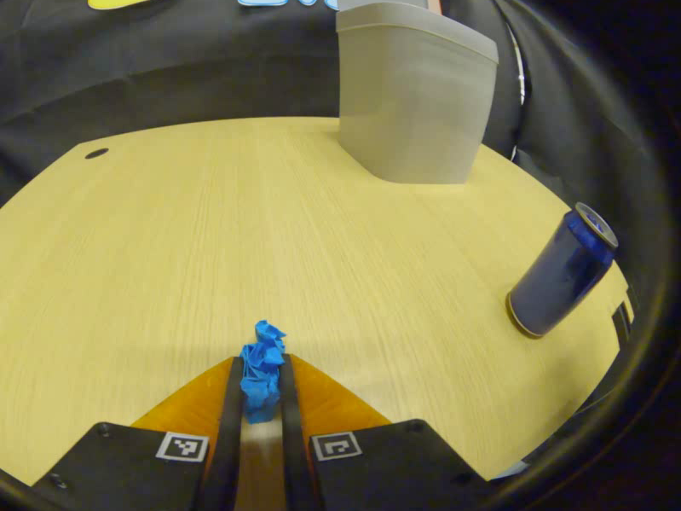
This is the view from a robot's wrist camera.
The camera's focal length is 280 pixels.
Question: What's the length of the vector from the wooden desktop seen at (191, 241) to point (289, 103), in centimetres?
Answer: 57

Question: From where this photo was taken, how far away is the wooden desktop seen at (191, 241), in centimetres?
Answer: 23

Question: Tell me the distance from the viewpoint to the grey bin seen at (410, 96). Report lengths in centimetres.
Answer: 28

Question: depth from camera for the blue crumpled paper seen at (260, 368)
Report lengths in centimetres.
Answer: 13

